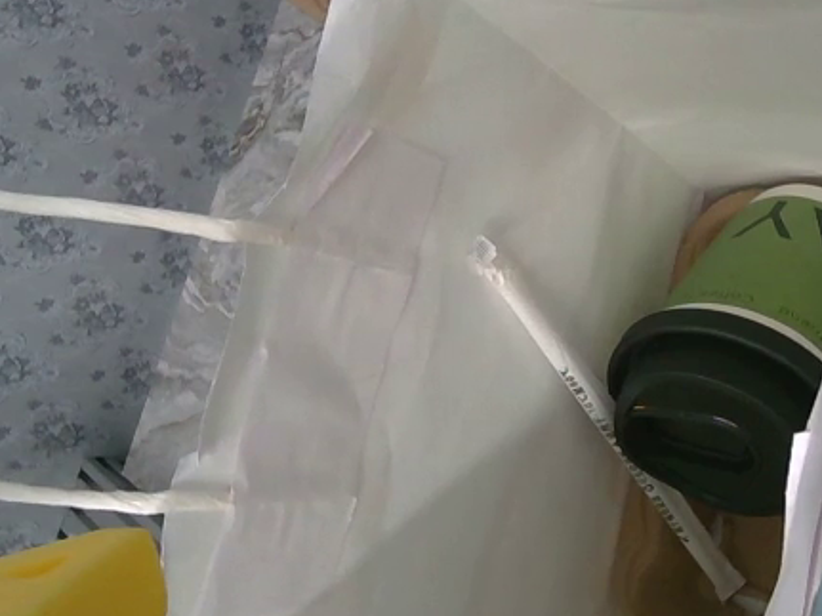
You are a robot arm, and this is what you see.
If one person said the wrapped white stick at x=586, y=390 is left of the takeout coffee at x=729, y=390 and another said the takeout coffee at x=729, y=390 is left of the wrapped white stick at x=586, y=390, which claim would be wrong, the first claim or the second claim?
the second claim
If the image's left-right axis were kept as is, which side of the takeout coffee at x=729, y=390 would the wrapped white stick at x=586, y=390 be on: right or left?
left
